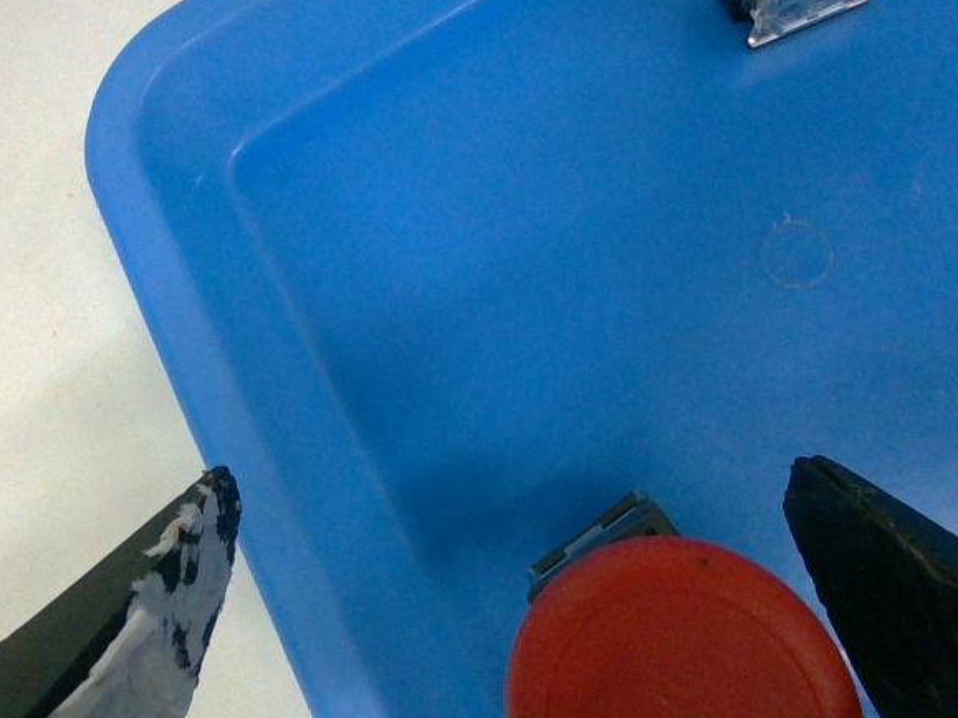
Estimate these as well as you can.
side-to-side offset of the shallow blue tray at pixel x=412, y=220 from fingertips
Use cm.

From here, 2.0 centimetres left.

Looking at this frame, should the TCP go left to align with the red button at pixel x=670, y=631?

No.

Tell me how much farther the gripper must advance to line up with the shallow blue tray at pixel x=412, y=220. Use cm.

8.4 centimetres forward.

